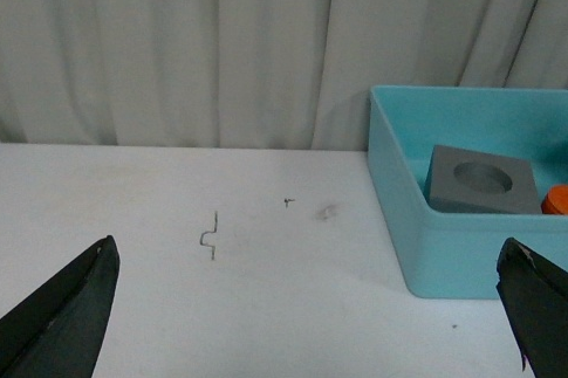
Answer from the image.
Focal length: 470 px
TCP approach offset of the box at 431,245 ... 20.4 centimetres.
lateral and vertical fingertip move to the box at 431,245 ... Right by 13.1 centimetres, down by 18.5 centimetres.
